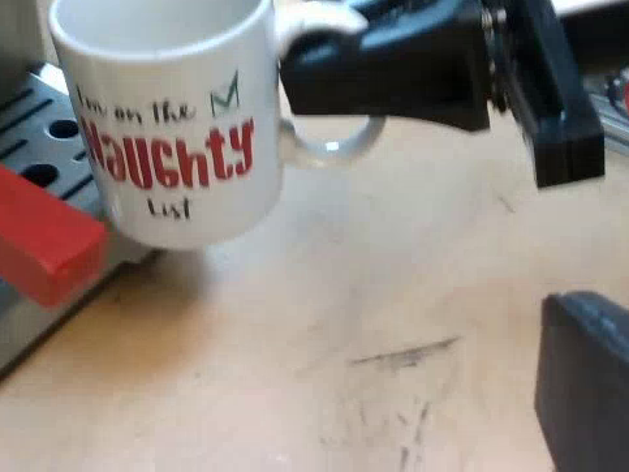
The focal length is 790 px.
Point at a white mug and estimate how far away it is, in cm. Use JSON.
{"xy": [166, 94], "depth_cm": 26.7}
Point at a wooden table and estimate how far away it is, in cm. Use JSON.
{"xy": [328, 329], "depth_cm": 43.3}
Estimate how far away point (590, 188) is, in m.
0.557
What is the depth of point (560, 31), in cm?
24.2
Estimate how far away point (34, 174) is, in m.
0.426
